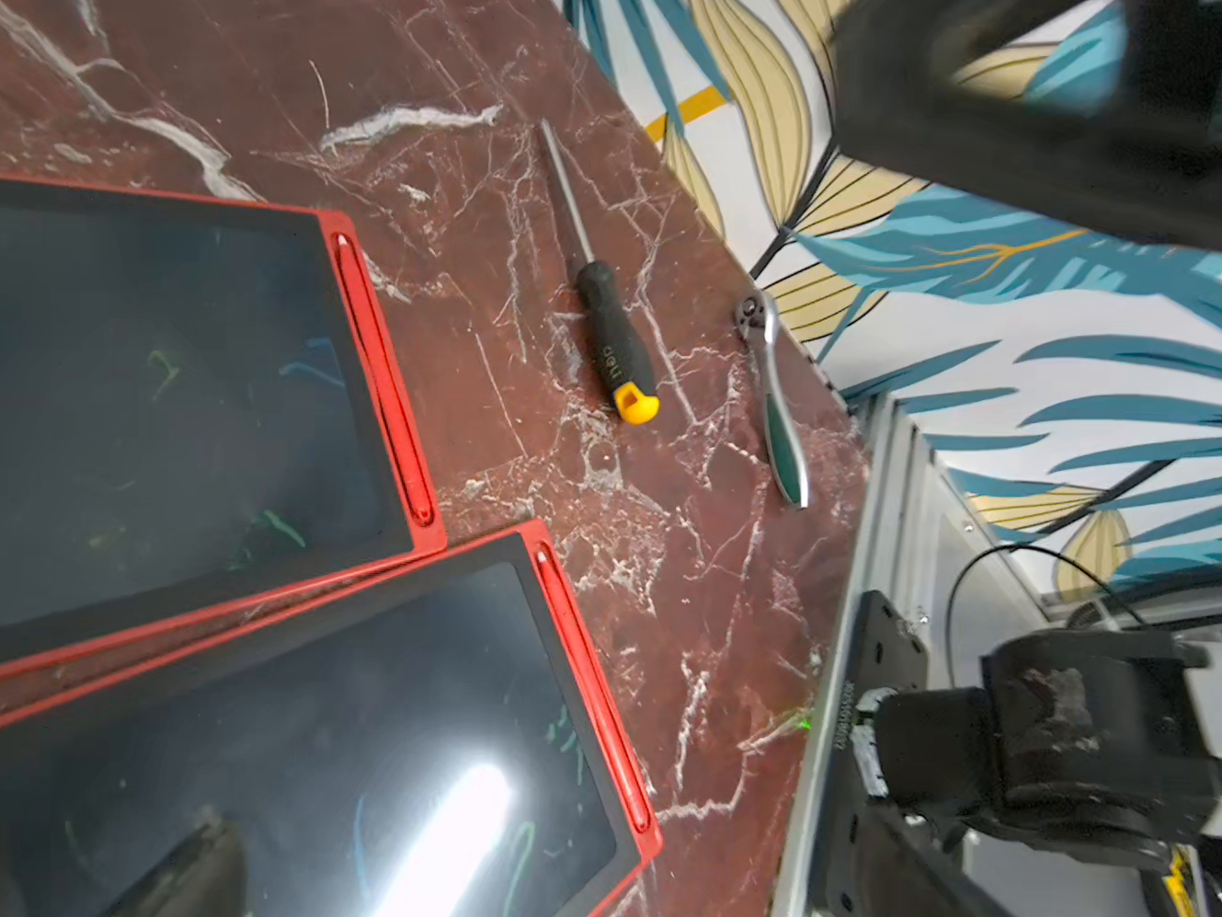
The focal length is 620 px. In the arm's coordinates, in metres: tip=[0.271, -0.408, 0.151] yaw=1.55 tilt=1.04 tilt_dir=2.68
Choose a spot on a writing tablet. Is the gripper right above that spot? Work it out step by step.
Writing tablet: pixel (291, 751)
Where the gripper would land: (302, 814)
Error right in the picture ≈ -0.005 m
Error up in the picture ≈ 0.017 m
Picture right, in the arm's axes = (cos(yaw), sin(yaw)) = (cos(1.55), sin(1.55)) = (0.021, 1.000)
Picture up, in the arm's axes = (-sin(yaw), cos(yaw)) = (-1.000, 0.021)
Move = error right × picture right + error up × picture up = -0.005 × (0.021, 1.000) + 0.017 × (-1.000, 0.021) = (-0.017, -0.005) m
Target = tip + move = (0.271, -0.408) + (-0.017, -0.005) = (0.254, -0.413) m
Distance to move = √((-0.017)² + (-0.005)²) = 0.018 m
Lined up (within 0.02 m)? 0.018 < 0.02, so yes
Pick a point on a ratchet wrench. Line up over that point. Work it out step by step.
Ratchet wrench: pixel (778, 406)
Where the gripper would land: (302, 814)
Error right in the picture ≈ 0.269 m
Error up in the picture ≈ 0.223 m
Picture right, in the arm's axes = (cos(yaw), sin(yaw)) = (cos(1.55), sin(1.55)) = (0.021, 1.000)
Picture up, in the arm's axes = (-sin(yaw), cos(yaw)) = (-1.000, 0.021)
Move = error right × picture right + error up × picture up = 0.269 × (0.021, 1.000) + 0.223 × (-1.000, 0.021) = (-0.217, 0.274) m
Target = tip + move = (0.271, -0.408) + (-0.217, 0.274) = (0.054, -0.134) m
Distance to move = √((-0.217)² + 0.274²) = 0.350 m
Already lined up (within 0.02 m)? 0.350 ≥ 0.02, so no
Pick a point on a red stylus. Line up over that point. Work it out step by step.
Red stylus: pixel (590, 692)
Where the gripper would land: (302, 814)
Error right in the picture ≈ 0.116 m
Error up in the picture ≈ 0.042 m
Picture right, in the arm's axes = (cos(yaw), sin(yaw)) = (cos(1.55), sin(1.55)) = (0.021, 1.000)
Picture up, in the arm's axes = (-sin(yaw), cos(yaw)) = (-1.000, 0.021)
Move = error right × picture right + error up × picture up = 0.116 × (0.021, 1.000) + 0.042 × (-1.000, 0.021) = (-0.040, 0.117) m
Target = tip + move = (0.271, -0.408) + (-0.040, 0.117) = (0.231, -0.291) m
Distance to move = √((-0.040)² + 0.117²) = 0.124 m
Already lined up (within 0.02 m)? 0.124 ≥ 0.02, so no
